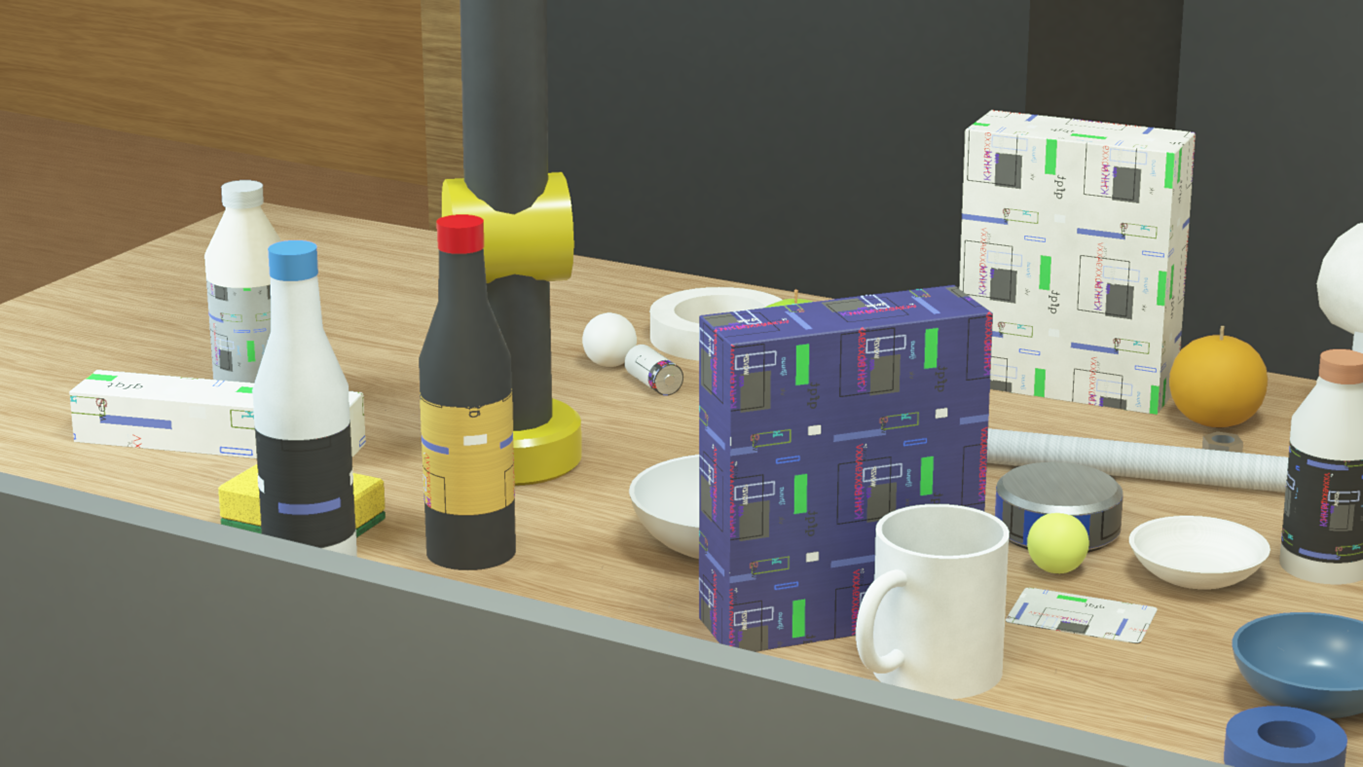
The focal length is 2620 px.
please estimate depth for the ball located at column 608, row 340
2.05 m
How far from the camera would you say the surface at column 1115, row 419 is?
1.97 m
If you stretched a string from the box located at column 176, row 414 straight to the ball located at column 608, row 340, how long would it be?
0.35 m
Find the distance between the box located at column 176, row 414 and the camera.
1.90 m
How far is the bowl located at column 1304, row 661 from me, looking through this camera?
1.58 m
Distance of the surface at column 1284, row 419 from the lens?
1.97 m
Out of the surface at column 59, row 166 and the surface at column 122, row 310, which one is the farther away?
the surface at column 59, row 166
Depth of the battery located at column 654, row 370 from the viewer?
2.01 m
